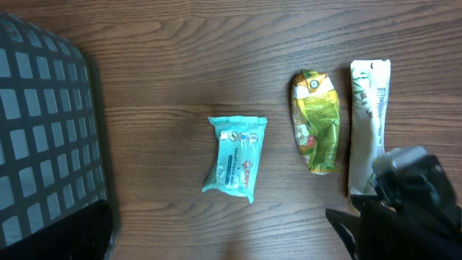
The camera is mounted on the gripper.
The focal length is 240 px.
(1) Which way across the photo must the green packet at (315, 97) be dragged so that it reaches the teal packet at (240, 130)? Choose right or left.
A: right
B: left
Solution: B: left
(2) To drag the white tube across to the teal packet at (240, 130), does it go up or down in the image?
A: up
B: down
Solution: B: down
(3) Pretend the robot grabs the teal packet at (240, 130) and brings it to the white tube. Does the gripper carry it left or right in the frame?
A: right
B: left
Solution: A: right
